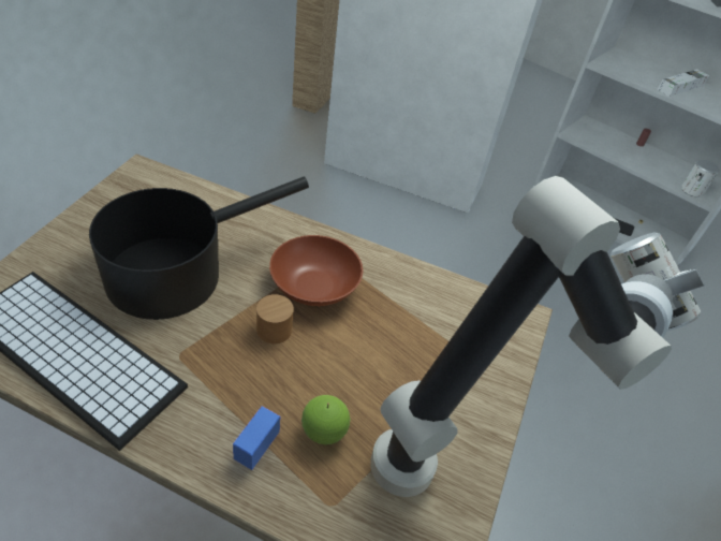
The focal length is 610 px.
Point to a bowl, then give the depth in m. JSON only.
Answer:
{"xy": [315, 269], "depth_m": 1.084}

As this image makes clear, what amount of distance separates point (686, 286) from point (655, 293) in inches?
3.56

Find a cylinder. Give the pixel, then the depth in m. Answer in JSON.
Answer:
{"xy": [274, 319], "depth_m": 0.930}

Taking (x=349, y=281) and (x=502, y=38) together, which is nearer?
(x=349, y=281)

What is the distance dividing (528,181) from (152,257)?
6.605 ft

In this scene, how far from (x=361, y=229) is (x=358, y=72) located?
586 millimetres

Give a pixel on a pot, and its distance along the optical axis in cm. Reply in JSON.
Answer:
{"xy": [165, 243], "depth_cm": 108.6}

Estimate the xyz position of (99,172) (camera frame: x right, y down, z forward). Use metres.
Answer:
(-1.065, -0.400, 2.418)

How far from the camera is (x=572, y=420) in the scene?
1.871 metres

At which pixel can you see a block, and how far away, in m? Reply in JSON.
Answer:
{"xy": [256, 438], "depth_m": 0.798}

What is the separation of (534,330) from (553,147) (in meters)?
1.610

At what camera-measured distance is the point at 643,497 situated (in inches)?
67.88

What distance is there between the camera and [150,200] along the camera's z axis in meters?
1.030

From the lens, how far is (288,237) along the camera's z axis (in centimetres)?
114.1

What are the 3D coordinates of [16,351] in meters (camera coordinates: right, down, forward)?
(-0.510, 0.120, 0.872)

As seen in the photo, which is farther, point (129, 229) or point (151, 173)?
point (151, 173)

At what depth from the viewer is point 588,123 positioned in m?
2.511

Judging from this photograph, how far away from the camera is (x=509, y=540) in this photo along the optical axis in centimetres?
158.8

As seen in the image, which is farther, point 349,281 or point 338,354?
point 349,281

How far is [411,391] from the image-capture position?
748mm

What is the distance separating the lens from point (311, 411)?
82.3 centimetres
